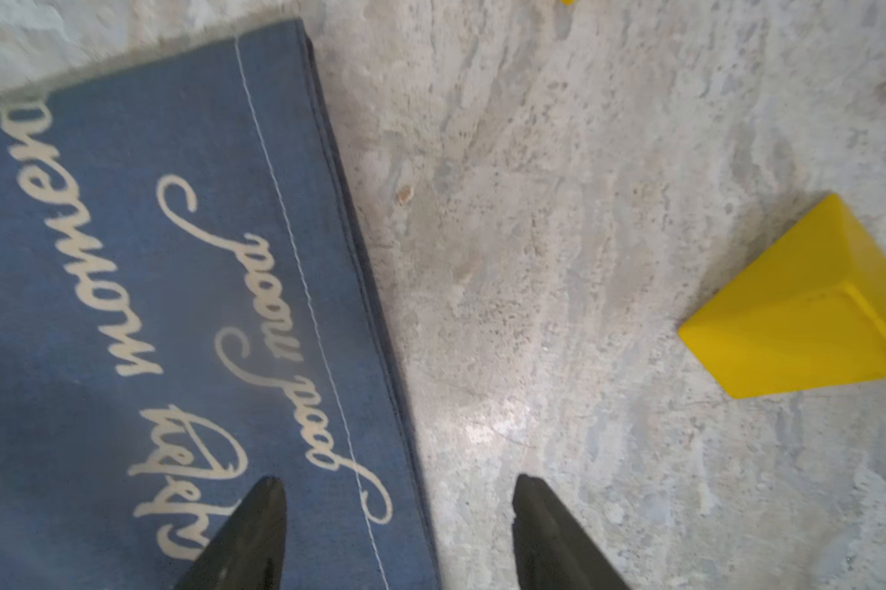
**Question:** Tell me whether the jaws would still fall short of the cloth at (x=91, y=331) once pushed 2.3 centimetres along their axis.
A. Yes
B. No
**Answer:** A

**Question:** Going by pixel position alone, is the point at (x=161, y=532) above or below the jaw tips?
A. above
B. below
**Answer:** B

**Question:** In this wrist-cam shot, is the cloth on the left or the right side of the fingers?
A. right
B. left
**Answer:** B

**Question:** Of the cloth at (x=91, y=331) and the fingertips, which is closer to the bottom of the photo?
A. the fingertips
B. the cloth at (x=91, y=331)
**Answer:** A

